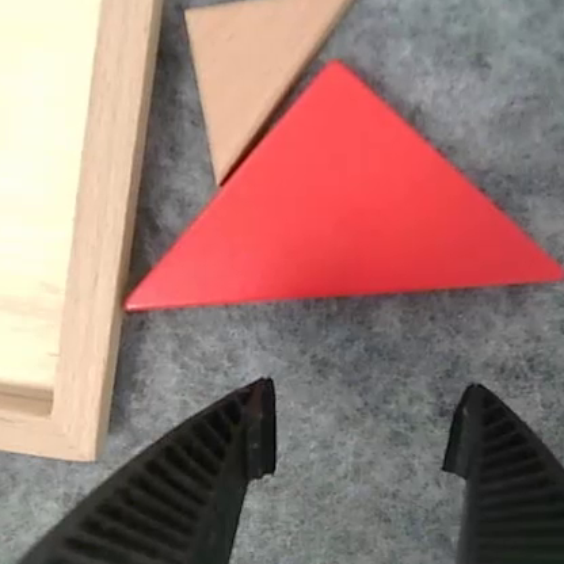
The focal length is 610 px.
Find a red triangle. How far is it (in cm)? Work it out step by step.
Position in the image: (345, 206)
Endpoints: (329, 64), (346, 294)
Size in the image = √((346 − 329)² + (294 − 64)²) = 231 px
True size ≈ 4.8 cm
Depth = focal length × true size ÷ size in the image = 610 × 4.8 ÷ 231 = 12.7 cm
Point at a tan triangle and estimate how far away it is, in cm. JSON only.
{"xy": [254, 45], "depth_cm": 12.5}
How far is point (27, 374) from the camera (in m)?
0.138
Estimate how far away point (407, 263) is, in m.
0.133
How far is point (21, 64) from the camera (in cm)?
12.7
